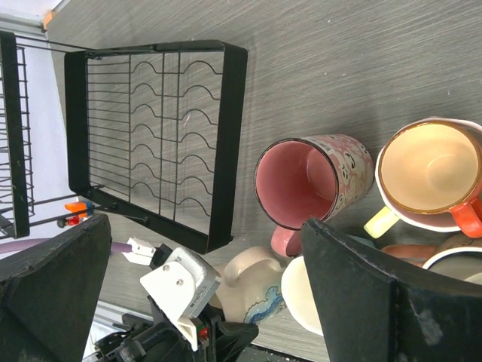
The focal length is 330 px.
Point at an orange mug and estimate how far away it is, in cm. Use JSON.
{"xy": [434, 158], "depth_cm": 25.1}
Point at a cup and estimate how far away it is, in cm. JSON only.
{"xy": [314, 170], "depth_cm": 40.0}
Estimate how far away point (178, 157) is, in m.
0.54
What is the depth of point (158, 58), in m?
0.53
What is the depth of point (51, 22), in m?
0.78
